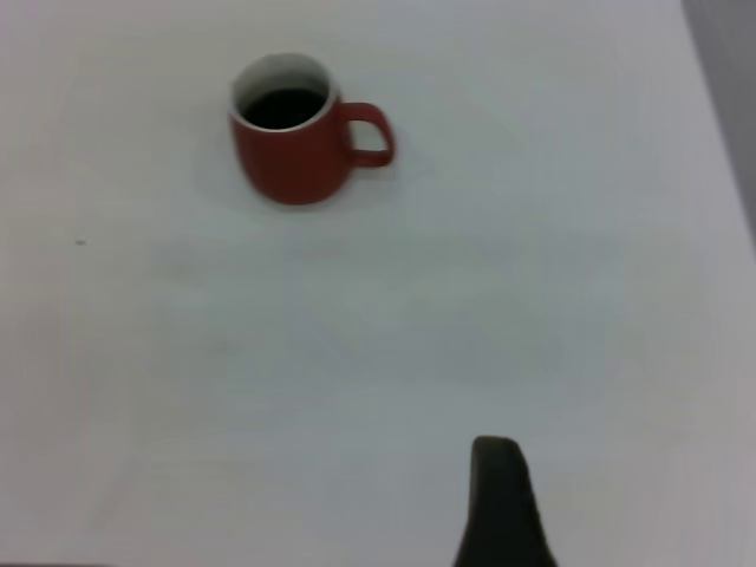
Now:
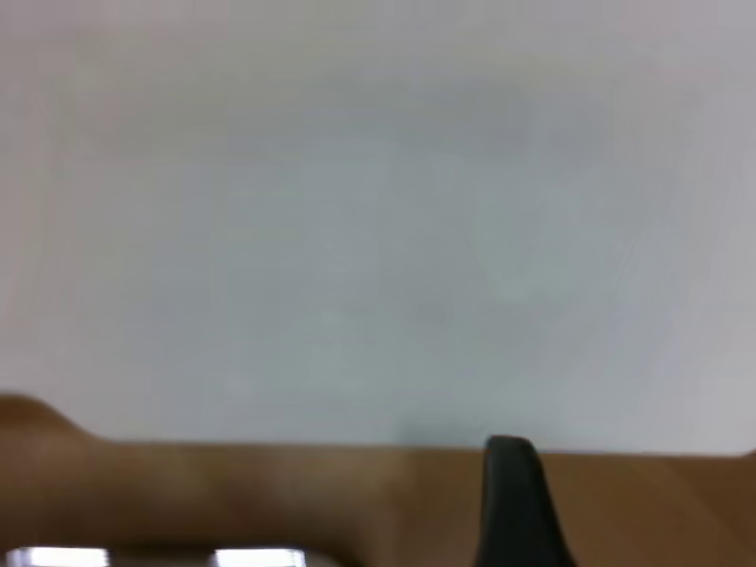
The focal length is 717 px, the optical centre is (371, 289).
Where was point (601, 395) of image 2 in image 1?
[640, 540]
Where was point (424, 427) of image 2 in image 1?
out of view
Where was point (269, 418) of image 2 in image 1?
out of view
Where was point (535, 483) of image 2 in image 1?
on the gripper
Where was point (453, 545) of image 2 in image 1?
out of view
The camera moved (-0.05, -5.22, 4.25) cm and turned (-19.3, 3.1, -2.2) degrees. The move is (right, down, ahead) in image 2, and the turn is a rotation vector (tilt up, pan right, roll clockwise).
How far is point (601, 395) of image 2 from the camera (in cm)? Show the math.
Match in image 1: (640, 540)
Lens distortion: small
Corrected for the turn = (640, 540) rotated by (19.3, -3.1, 2.2) degrees = (578, 295)
Shift in y = 295 − 395 = -100 px
Pixels from centre = 295 − 289 = 6 px
Depth = (focal length × move down − pixels from centre × move ahead) / shift = (717 × (-5.22) − 6 × 4.25) / (-100) = (-3742.74 − 25.5) / (-100) = -3768.24 / (-100) = 37.7 cm
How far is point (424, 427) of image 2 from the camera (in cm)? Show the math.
Match in image 1: out of view, so can't triangulate
Estimated depth ≈ 37.3 cm
